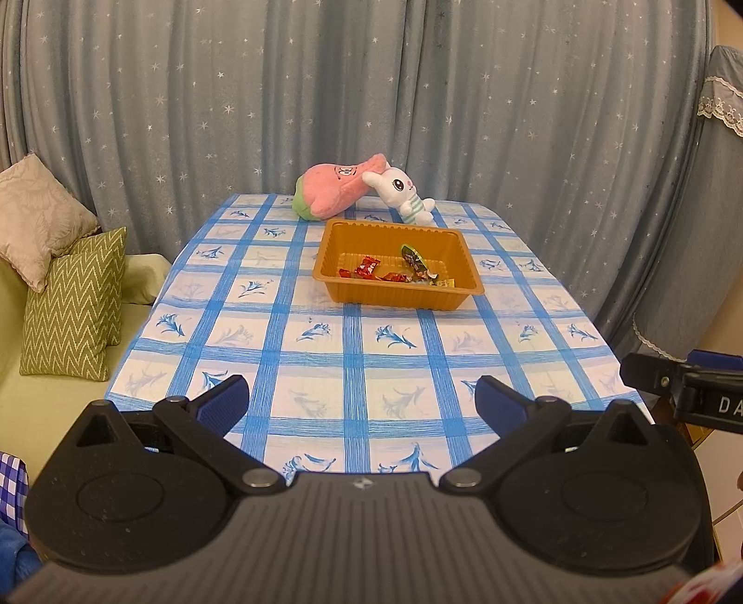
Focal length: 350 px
### how far is it the pink plush at (332, 189) to the white rabbit plush at (401, 189)
roughly 6.3 in

### Find the distance between the blue checked cloth at (324, 362) and the orange plastic tray at (332, 242).
roughly 10.2 in

### What's the camera's distance to the blue checked cloth at (324, 362)?
roughly 18.4 in

### Give your best guess for how wide the orange plastic tray at (332, 242) is.
roughly 10.7 in

### Next: the white rabbit plush at (401, 189) or the orange plastic tray at (332, 242), which is closer to the camera?
the orange plastic tray

